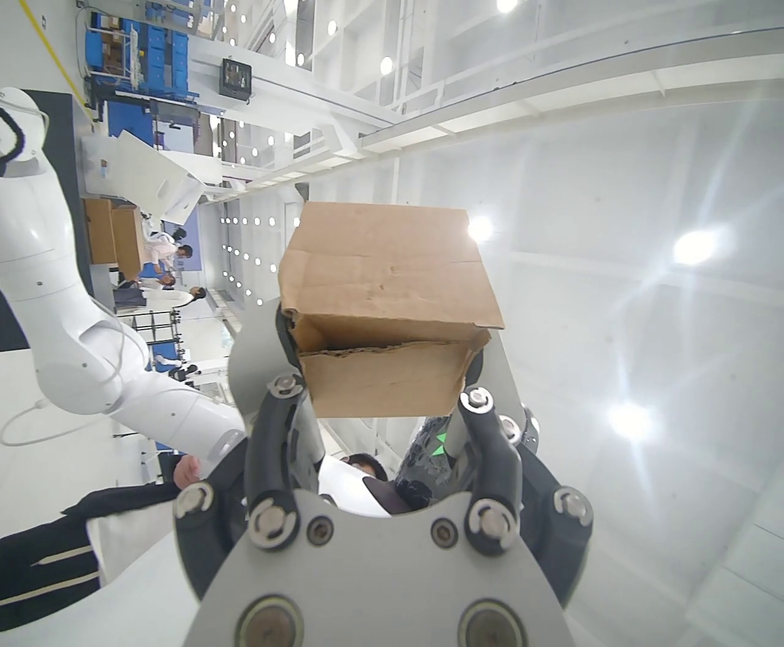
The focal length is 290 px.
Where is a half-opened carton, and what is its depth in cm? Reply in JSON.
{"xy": [388, 299], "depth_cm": 10.3}
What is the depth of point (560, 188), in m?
4.642
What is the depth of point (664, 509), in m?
3.879
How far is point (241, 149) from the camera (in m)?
7.302
